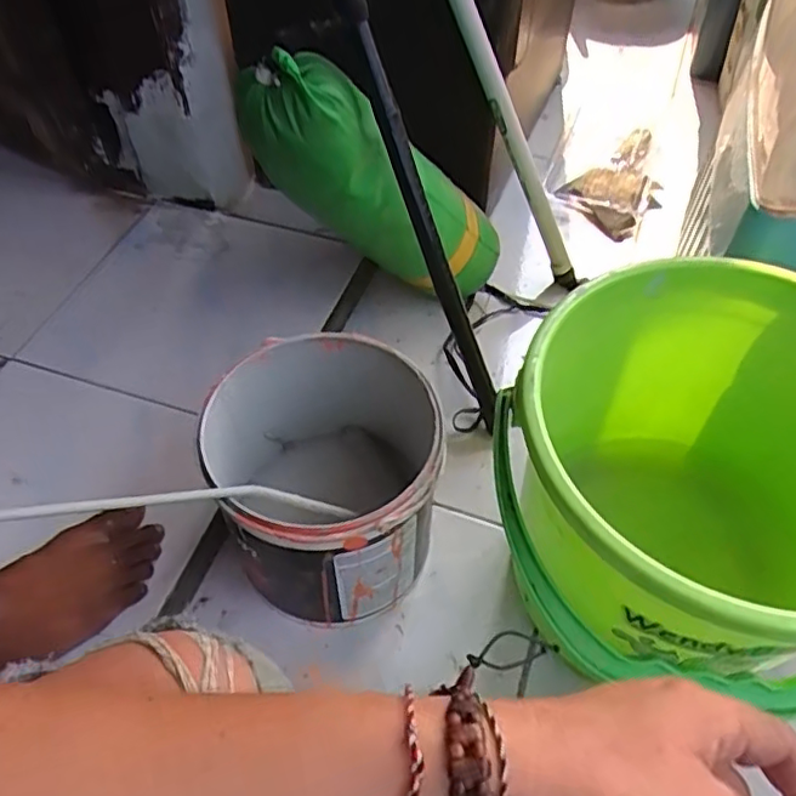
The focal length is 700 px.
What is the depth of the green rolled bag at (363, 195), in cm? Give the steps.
Edges: (245, 69), (472, 295)
Real size ≈ 33.7 cm
Apparent size = sqrt((472 - 245)^2 + (295 - 69)^2) = 320 px
Depth = focal length * real size / apparent size = 700 * 33.7 / 320 = 73.7 cm
